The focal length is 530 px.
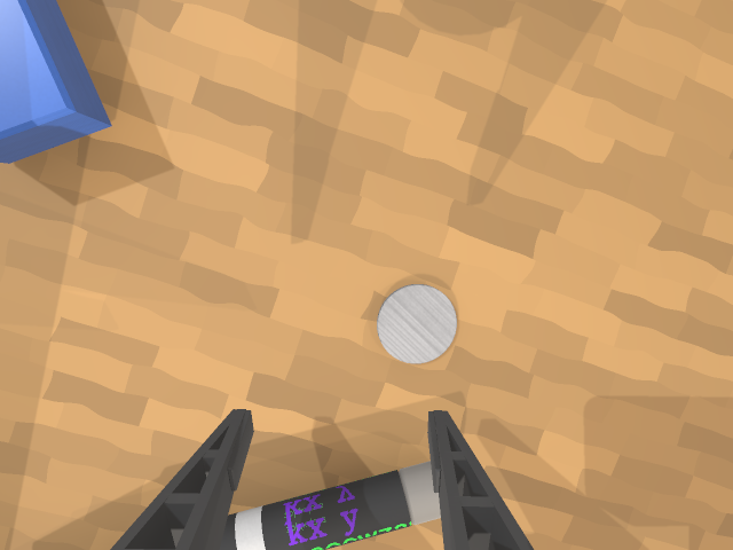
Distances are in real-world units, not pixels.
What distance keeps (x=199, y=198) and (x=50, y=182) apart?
0.040 meters

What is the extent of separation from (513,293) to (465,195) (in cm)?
3.4

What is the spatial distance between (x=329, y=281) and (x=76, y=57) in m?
0.088

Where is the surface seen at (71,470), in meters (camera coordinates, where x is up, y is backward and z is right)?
(-0.058, -0.158, -0.087)

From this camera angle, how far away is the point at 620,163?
0.164m

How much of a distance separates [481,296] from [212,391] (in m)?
0.086

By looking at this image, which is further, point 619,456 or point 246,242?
point 619,456

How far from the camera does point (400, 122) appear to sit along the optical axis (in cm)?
15.5

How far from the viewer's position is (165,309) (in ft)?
0.507

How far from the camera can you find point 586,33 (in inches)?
6.20

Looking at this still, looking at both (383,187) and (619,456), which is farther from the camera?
(619,456)

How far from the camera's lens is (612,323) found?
0.560 feet

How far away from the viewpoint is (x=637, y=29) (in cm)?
15.9

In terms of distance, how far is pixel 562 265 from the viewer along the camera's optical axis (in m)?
0.166

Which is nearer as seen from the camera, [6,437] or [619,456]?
[6,437]

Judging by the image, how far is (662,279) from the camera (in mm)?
171

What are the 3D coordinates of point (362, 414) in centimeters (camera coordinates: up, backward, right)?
(-4.3, -16.5, -0.1)
